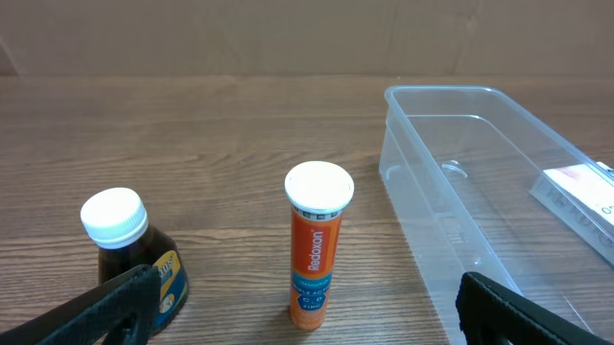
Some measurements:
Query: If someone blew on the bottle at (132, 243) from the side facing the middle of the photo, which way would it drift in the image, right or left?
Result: left
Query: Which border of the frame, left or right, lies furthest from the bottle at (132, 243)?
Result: right
